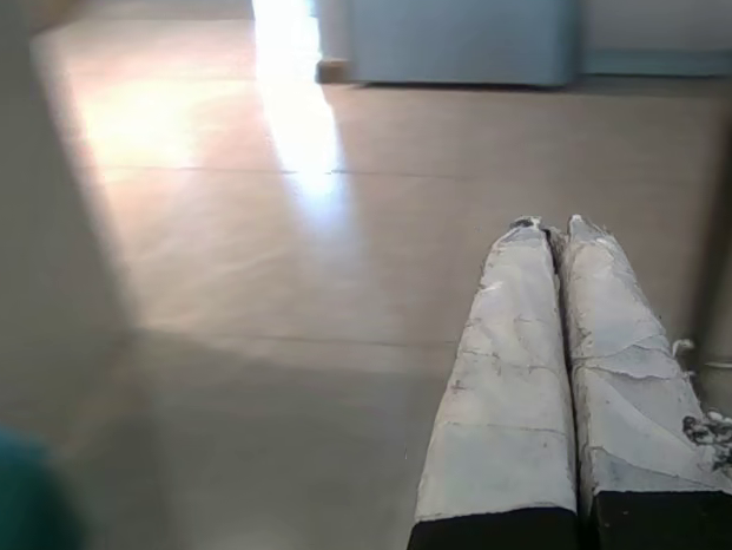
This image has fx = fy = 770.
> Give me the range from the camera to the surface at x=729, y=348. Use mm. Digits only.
1212
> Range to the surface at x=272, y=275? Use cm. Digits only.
152
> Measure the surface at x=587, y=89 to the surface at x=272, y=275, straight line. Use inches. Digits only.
46
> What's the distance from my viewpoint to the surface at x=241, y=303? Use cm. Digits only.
146
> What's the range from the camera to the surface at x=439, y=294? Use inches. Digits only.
56
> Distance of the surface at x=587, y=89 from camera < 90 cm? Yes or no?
no
